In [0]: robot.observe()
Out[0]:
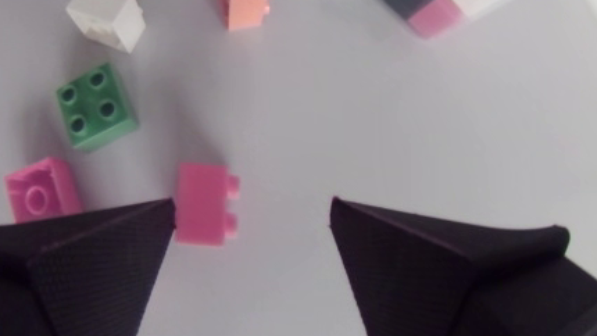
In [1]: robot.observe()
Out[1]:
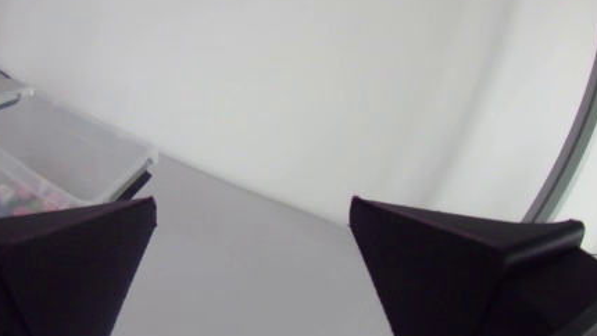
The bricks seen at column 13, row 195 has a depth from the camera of 32.4 centimeters.
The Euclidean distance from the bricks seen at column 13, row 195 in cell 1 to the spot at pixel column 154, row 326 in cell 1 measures 28.5 centimeters.
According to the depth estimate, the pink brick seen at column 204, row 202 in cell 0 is 11.5 centimeters from the camera.
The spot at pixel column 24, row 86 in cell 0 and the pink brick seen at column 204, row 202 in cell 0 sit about 13.1 centimeters from each other.
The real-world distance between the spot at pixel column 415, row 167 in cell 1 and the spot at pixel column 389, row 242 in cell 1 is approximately 73.1 centimeters.
